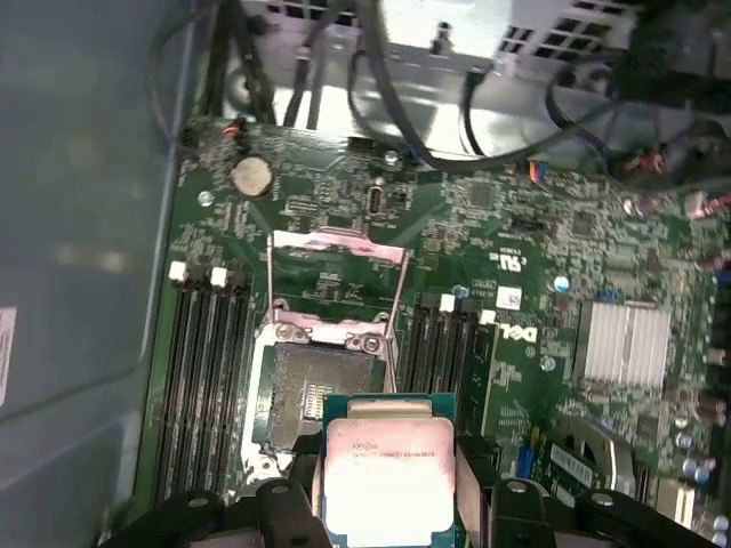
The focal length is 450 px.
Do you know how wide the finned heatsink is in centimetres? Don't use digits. four centimetres
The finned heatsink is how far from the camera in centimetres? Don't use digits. twenty-four centimetres
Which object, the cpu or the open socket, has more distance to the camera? the open socket
